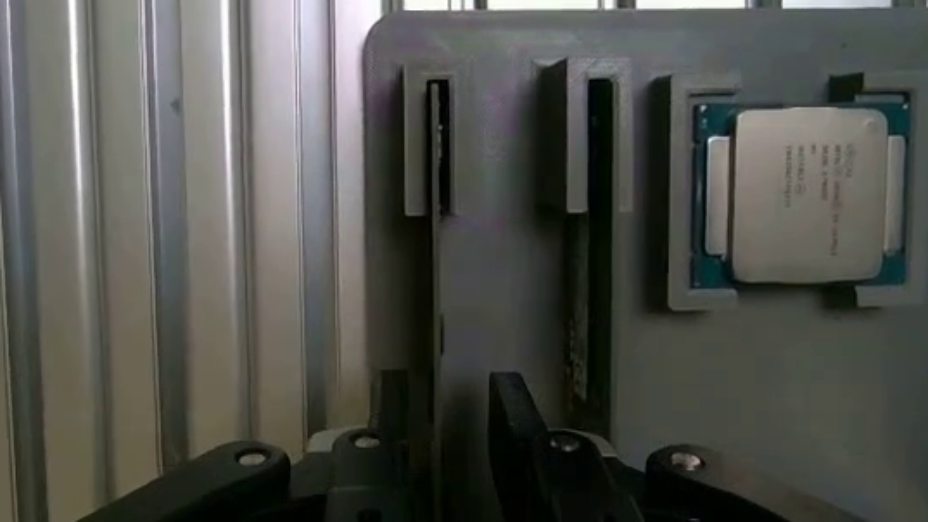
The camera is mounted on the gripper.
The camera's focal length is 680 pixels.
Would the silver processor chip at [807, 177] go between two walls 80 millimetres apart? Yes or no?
Yes.

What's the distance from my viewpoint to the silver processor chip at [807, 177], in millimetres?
161 millimetres.

